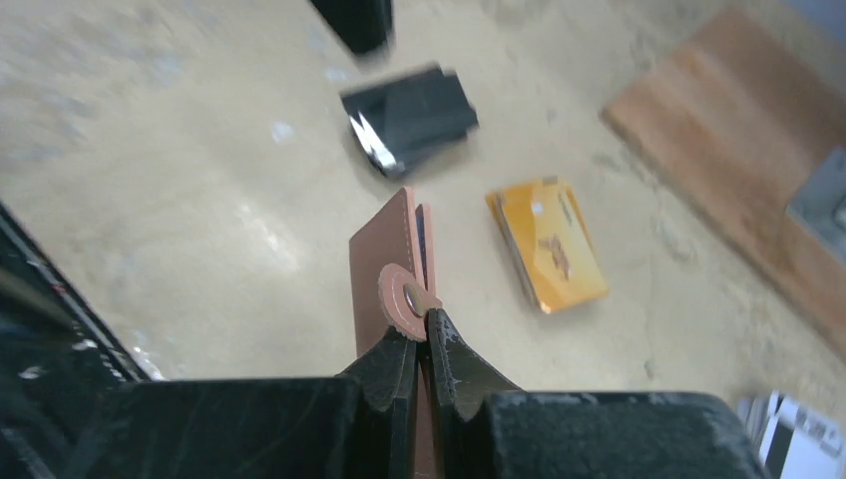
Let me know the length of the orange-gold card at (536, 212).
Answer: 97 mm
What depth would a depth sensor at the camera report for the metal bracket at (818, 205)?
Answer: 382 mm
